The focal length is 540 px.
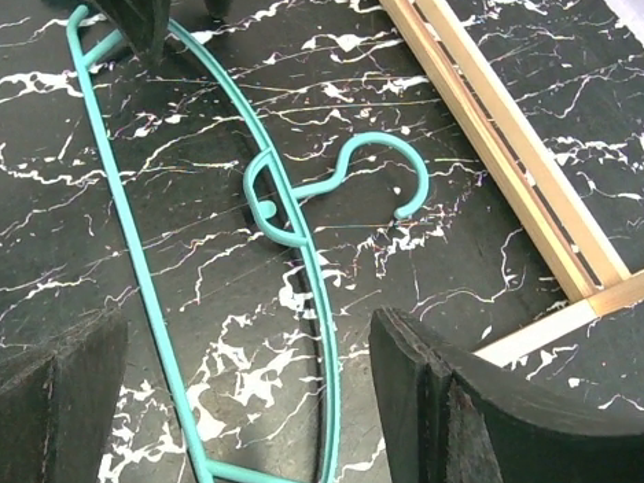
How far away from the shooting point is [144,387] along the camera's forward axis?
261 millimetres

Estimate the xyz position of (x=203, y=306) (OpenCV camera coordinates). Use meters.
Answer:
(-0.064, 0.035, 0.286)

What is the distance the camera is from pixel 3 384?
0.08 m

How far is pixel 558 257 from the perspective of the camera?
0.34 m

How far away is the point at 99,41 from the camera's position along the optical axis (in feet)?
1.11

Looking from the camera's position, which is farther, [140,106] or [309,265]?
[140,106]

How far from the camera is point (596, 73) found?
0.45 m

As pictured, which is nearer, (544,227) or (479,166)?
(544,227)

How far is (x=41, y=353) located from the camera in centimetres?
9.9

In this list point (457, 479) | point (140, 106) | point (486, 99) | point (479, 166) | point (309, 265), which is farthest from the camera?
point (479, 166)

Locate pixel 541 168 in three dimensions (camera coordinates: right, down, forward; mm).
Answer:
(130, -43, 332)

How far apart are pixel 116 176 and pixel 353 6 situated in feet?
0.74

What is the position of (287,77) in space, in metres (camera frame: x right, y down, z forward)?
(-0.023, -0.110, 0.365)

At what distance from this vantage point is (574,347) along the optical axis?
337 mm

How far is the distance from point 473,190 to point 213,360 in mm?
204

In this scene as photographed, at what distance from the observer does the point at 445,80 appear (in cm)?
37.8

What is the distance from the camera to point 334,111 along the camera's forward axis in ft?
1.19

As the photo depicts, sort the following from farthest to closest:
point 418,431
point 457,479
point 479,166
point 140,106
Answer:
point 479,166 > point 140,106 > point 418,431 > point 457,479

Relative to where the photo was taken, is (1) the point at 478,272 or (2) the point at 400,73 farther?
(2) the point at 400,73

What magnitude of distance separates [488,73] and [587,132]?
11.6 cm

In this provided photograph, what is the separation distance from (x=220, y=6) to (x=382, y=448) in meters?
0.29

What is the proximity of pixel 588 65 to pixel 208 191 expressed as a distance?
1.081 feet

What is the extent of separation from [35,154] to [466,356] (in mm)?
278
